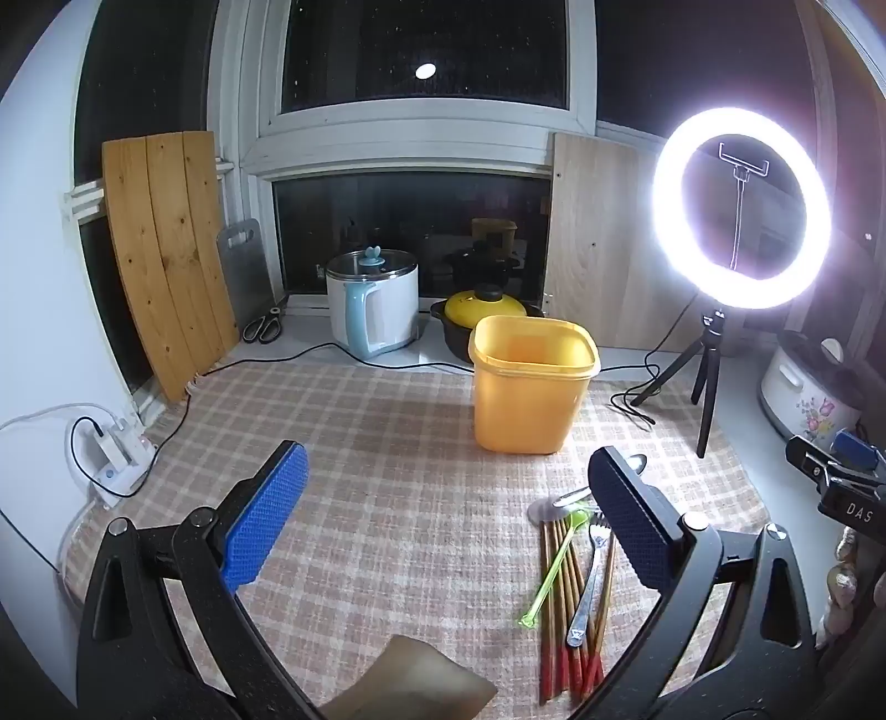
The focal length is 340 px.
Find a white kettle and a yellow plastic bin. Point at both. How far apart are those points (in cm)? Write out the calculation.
White kettle: pixel (374, 308), depth ≈ 54.6 cm
Yellow plastic bin: pixel (532, 381), depth ≈ 33.7 cm
Gap across the image ≈ 22.8 cm
Depth gap = 54.6 − 33.7 = 20.9 cm
Distance = √(gap across the image² + depth gap²) = √(22.8² + 20.9²) = 30.9 cm
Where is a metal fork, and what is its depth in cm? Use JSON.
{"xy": [590, 581], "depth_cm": 25.4}
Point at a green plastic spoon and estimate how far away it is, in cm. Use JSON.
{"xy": [554, 570], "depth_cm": 26.2}
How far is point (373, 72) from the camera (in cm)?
49.0
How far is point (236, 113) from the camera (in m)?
0.485
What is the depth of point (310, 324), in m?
0.701
